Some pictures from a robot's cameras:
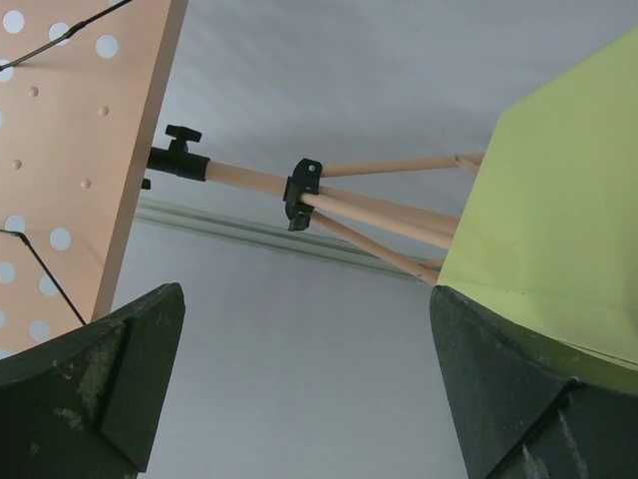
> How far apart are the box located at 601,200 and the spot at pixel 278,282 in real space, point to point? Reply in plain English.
Close to 0.575 meters.
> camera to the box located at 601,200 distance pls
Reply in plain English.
It's about 0.169 meters away.
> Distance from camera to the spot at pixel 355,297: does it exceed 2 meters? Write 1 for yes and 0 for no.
0
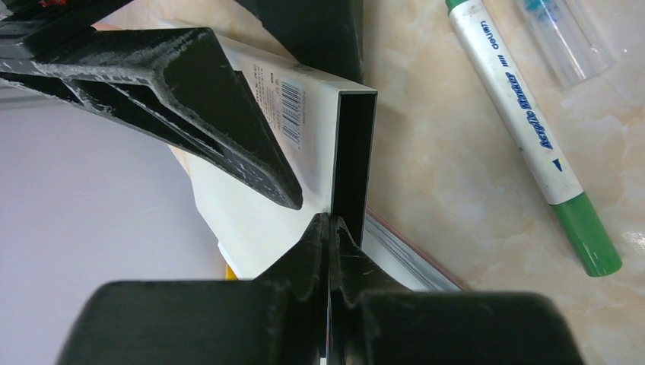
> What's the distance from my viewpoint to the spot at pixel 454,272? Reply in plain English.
The spot at pixel 454,272 sits about 0.177 meters away.
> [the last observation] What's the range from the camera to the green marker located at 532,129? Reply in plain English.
The green marker located at 532,129 sits about 0.123 meters away.
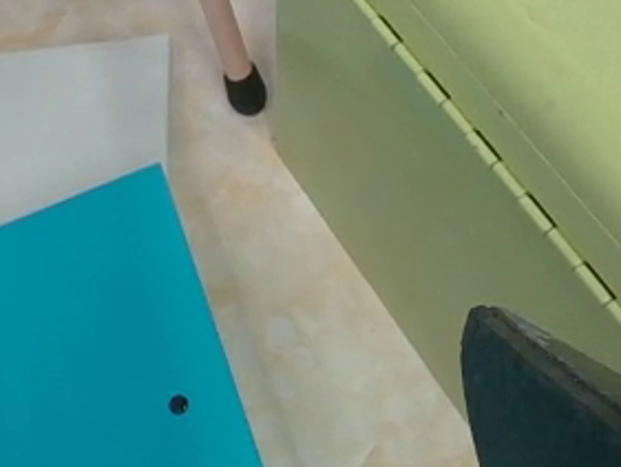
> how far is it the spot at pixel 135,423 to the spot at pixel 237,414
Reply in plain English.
The distance is about 0.042 meters.
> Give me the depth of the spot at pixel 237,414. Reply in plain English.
It's roughly 0.381 meters from the lens.
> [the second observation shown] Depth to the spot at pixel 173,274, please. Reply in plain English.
Estimated at 0.406 meters.
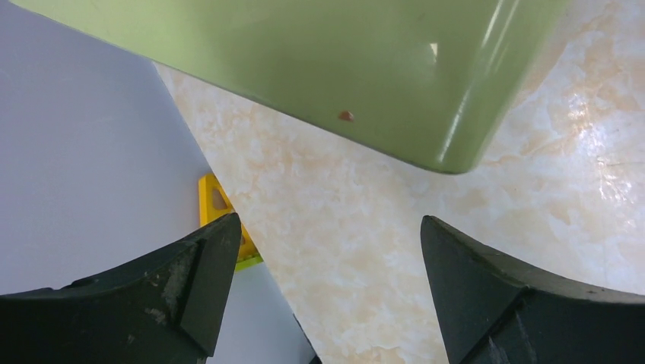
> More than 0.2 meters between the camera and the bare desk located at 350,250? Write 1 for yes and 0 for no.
1
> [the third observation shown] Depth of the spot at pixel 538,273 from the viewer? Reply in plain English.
About 0.293 meters from the camera.
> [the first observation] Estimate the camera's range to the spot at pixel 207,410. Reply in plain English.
It's about 0.562 meters away.
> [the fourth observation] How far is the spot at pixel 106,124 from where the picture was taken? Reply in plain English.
I'd say 0.385 meters.
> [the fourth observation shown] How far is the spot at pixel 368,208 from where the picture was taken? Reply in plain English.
Roughly 0.298 meters from the viewpoint.
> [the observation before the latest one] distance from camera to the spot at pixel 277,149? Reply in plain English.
Roughly 0.476 meters from the viewpoint.
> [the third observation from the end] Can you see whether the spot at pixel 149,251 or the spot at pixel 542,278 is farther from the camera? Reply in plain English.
Looks like the spot at pixel 149,251.
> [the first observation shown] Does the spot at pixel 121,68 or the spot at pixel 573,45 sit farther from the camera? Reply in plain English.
the spot at pixel 573,45
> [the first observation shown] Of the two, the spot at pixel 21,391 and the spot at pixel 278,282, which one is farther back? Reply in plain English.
The spot at pixel 278,282 sits farther back.
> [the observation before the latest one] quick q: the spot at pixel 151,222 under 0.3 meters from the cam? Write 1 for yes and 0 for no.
0
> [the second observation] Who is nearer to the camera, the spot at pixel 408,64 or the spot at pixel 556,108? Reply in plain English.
Should be the spot at pixel 556,108.
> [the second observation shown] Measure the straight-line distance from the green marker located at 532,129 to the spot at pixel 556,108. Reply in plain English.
Somewhere around 0.012 meters.
